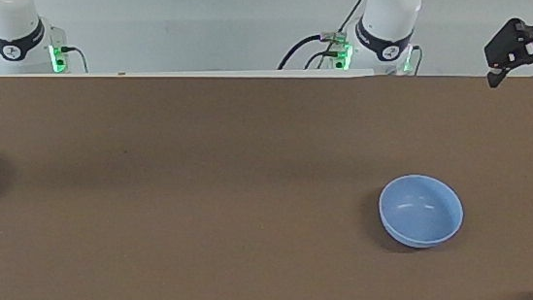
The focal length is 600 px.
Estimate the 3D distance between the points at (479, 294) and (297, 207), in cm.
32.6
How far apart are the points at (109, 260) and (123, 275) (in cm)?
3.8
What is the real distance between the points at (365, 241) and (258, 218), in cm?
18.6
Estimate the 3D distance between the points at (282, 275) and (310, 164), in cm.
24.3
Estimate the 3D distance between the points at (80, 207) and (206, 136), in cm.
28.0
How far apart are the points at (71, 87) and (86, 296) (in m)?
0.473
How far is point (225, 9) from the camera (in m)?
1.890
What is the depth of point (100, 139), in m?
1.142
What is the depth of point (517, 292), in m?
0.969
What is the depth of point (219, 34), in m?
1.960
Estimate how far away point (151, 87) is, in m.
1.226
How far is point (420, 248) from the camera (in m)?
1.007
